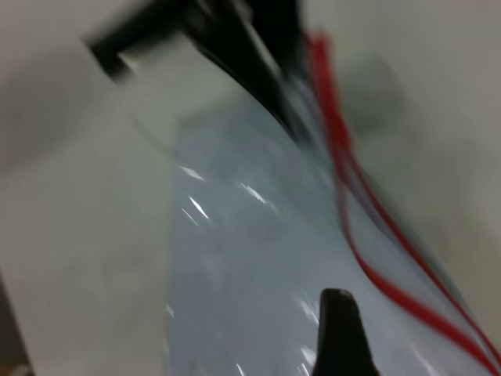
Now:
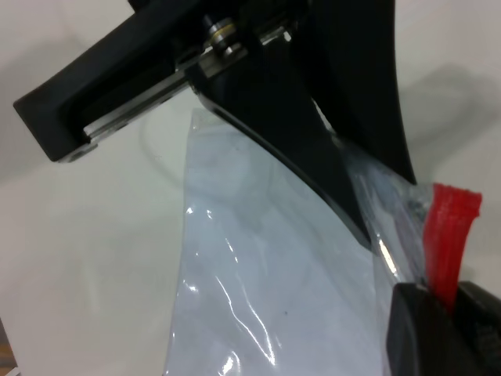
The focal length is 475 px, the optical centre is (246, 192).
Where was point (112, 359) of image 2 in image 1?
[110, 345]
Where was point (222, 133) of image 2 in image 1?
[217, 160]
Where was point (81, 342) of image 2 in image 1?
[82, 331]
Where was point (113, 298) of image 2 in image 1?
[114, 293]
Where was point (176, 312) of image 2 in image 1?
[169, 306]
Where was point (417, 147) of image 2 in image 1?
[371, 177]
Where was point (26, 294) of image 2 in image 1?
[35, 290]
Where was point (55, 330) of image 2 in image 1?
[60, 321]
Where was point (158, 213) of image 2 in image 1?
[159, 223]
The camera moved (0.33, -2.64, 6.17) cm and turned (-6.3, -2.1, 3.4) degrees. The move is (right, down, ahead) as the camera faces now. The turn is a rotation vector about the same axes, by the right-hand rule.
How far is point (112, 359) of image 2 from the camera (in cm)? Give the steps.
In image 1: (110, 345)
Lens distortion: small
With the camera's turn undone = (110, 345) rotated by (6.3, 2.1, -3.4) degrees = (140, 295)
Parallax in y = 295 − 359 = -64 px
Pixels from centre = 295 − 192 = 103 px
Depth = (focal length × move down − pixels from centre × move ahead) ÷ parallax = (475 × (-2.64) − 103 × 6.17) ÷ (-64) = (-1254 − 635.51) ÷ (-64) = -1889.51 ÷ (-64) = 29.5 cm
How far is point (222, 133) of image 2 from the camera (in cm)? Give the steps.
In image 1: (217, 160)
Lens distortion: small
With the camera's turn undone = (217, 160) rotated by (6.3, 2.1, -3.4) degrees = (231, 108)
Parallax in y = 108 − 133 = -25 px
Pixels from centre = 108 − 192 = -84 px
Depth = (focal length × move down − pixels from centre × move ahead) ÷ parallax = (475 × (-2.64) − (-84) × 6.17) ÷ (-25) = (-1254 − (-518.28)) ÷ (-25) = -735.72 ÷ (-25) = 29.4 cm
